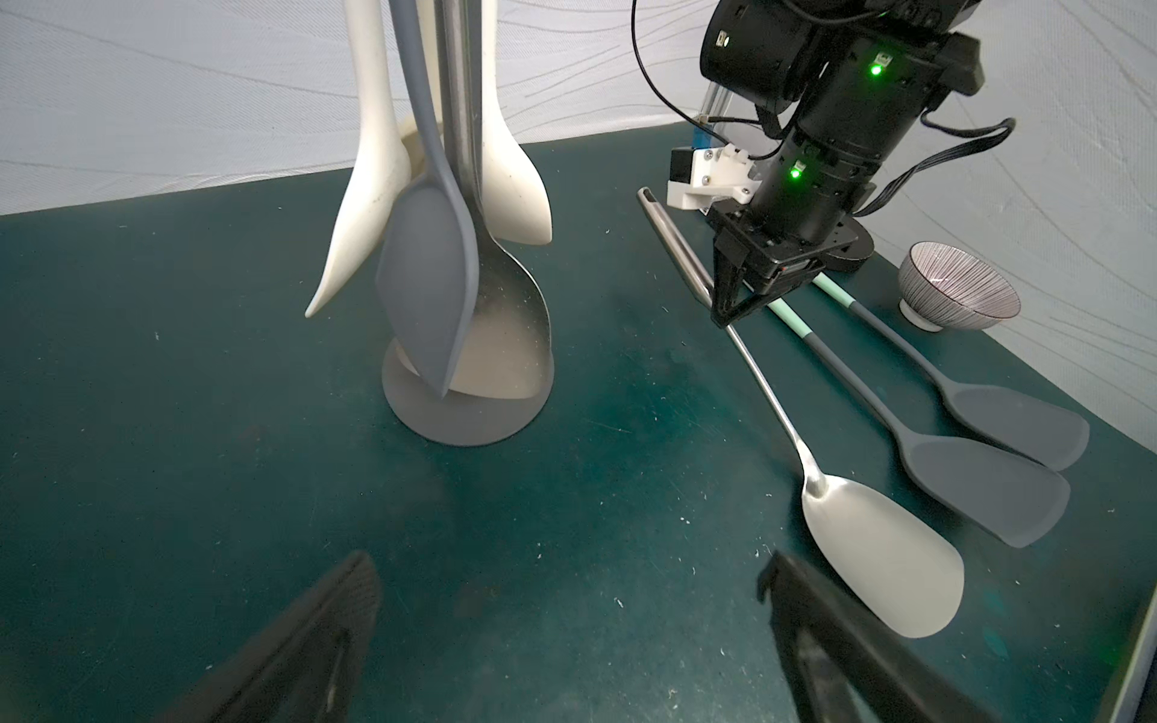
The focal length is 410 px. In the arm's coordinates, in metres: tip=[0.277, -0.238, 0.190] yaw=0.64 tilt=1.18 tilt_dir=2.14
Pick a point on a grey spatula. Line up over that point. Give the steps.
Grey spatula: at (990, 483)
Spot straight below the gripper: (524, 659)
Error right in the image: about 0.349 m
Error up in the image: about 0.103 m
Image right, in the arm's axes = (cos(yaw), sin(yaw)) = (cos(0.64), sin(0.64)) = (0.802, 0.597)
Image up, in the arm's axes = (-sin(yaw), cos(yaw)) = (-0.597, 0.802)
Move = error right * image right + error up * image up = 0.349 * (0.802, 0.597) + 0.103 * (-0.597, 0.802) = (0.218, 0.291) m
Goal = tip + move = (0.277, -0.238) + (0.218, 0.291) = (0.495, 0.053) m
Length of the move = sqrt(0.218^2 + 0.291^2) = 0.364 m
Lined up before moving (within 0.02 m)? 0.364 >= 0.02, so no
